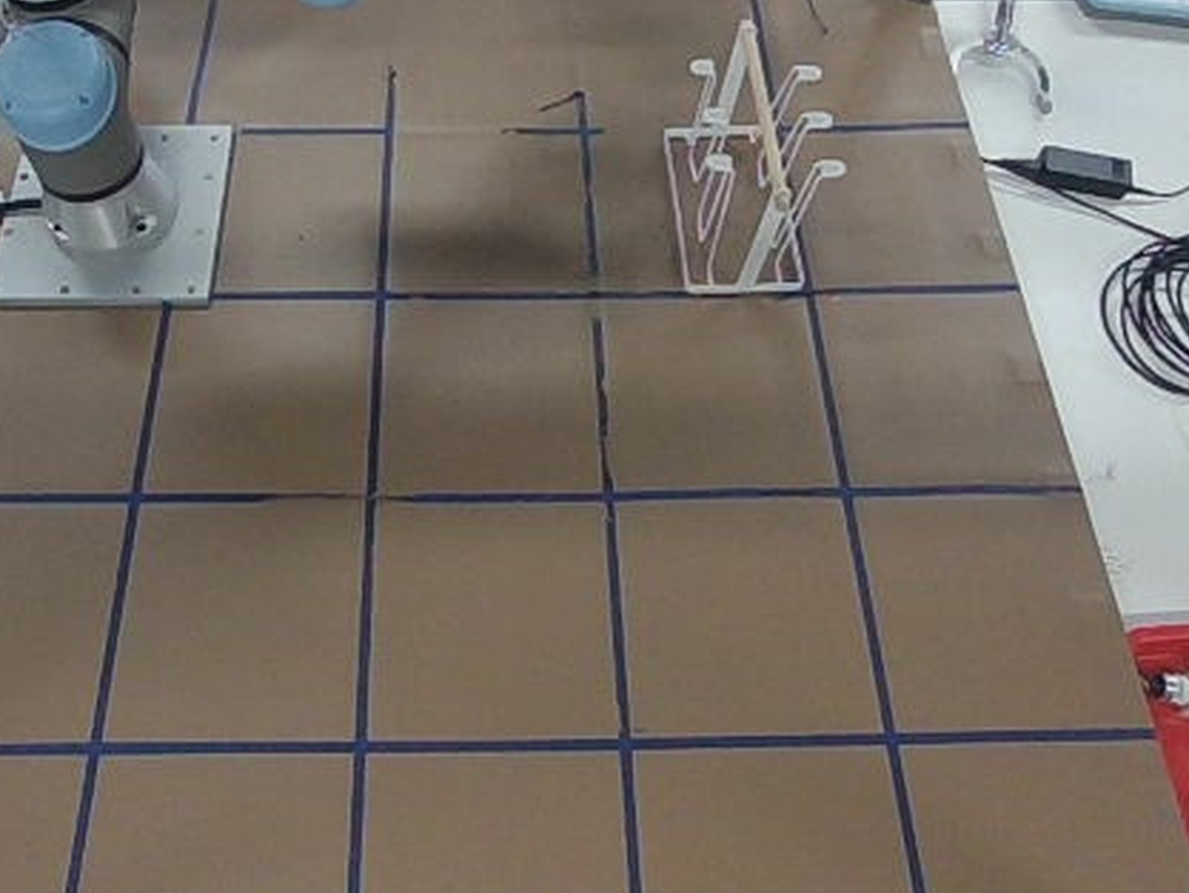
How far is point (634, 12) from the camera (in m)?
1.396
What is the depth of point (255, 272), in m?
1.198
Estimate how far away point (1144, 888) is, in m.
0.879
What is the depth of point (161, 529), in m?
1.049
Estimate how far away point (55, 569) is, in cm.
102.7
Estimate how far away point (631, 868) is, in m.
0.896
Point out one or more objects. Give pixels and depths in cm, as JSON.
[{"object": "white wire cup rack", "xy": [739, 198], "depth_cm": 122.7}, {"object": "black power adapter", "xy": [1076, 169], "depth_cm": 132.6}]
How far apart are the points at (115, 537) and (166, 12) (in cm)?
72.9
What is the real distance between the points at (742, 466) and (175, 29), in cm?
91.6
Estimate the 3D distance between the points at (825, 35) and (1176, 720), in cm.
87.3
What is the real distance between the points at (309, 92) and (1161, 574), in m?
1.106
